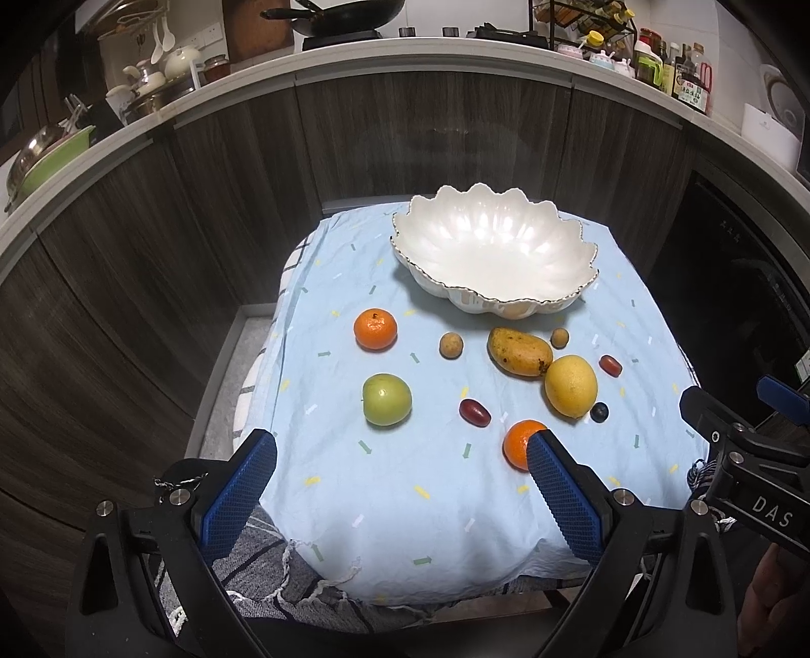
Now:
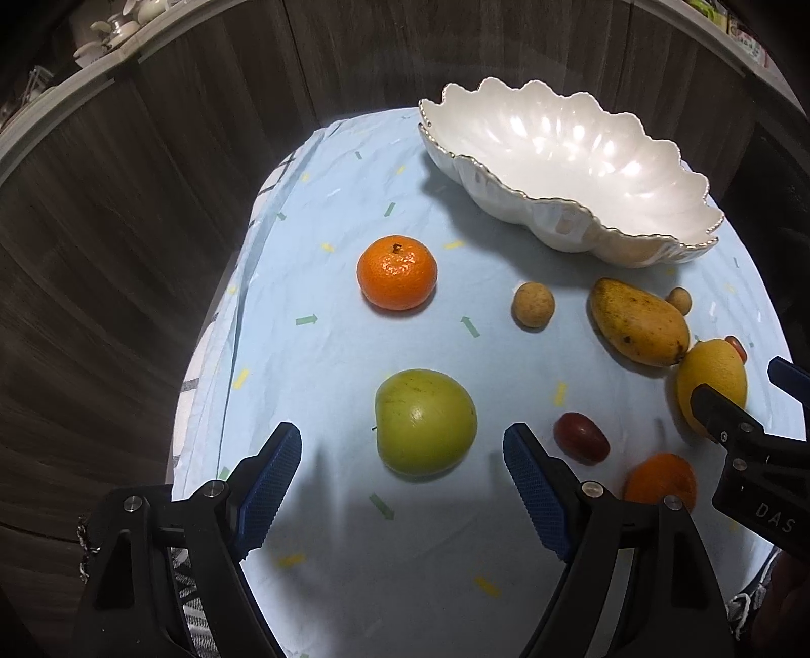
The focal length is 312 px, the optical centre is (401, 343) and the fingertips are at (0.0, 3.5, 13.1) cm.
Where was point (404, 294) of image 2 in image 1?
[379, 340]
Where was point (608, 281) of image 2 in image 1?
[497, 329]
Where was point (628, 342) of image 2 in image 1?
[505, 362]
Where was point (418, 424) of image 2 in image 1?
[383, 397]
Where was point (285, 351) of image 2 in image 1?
[311, 371]
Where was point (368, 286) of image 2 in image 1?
[359, 335]
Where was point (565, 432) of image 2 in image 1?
[464, 409]
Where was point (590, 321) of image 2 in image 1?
[487, 352]
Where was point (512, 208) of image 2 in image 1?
[439, 291]
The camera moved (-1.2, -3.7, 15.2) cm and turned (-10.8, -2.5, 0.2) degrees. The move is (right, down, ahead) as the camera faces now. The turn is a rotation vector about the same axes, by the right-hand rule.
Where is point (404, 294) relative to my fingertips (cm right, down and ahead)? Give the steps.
In image 1: (379, 340)
Lens distortion: too large to triangulate
Estimated depth ≈ 17.0 cm
Right of the camera = (x − centre x) × depth ÷ focal length = (404 − 401) × 17.0 ÷ 312 = 0.2 cm
Down from the camera = (y − centre y) × depth ÷ focal length = (294 − 343) × 17.0 ÷ 312 = -2.7 cm
Offset = (right, down, depth) − fingertips = (0.2, -2.7, 17.0) − (0.0, 3.5, 13.1) = (0.2, -6.2, 3.9) cm
Between the fingers? no
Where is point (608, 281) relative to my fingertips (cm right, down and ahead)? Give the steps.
In image 1: (497, 329)
Lens distortion: too large to triangulate
Estimated depth ≈ 16.2 cm
Right of the camera ≈ 13.0 cm
Down from the camera ≈ -3.9 cm
Offset = (right, down, depth) − fingertips = (13.0, -3.9, 16.2) − (0.0, 3.5, 13.1) = (13.0, -7.4, 3.1) cm
Between the fingers? no
